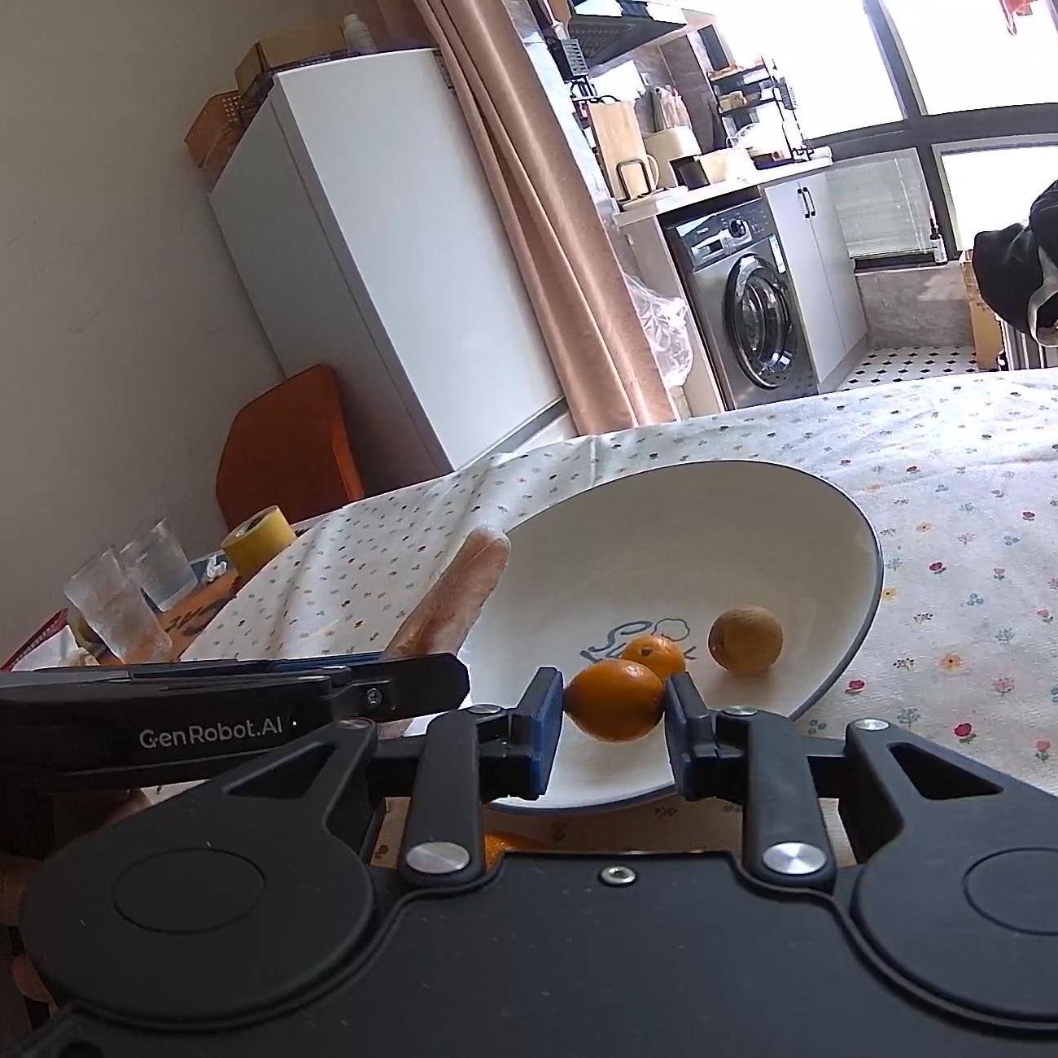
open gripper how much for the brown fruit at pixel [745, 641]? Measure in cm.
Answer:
Approx. 2.8 centimeters.
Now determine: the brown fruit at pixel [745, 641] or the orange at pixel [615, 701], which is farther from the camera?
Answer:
The brown fruit.
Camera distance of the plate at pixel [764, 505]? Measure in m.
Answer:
Approx. 0.275 meters.
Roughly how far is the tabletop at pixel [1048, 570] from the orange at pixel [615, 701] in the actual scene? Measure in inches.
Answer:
Approx. 7.7 inches.
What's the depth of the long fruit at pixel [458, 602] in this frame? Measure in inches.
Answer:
Approx. 7.6 inches.
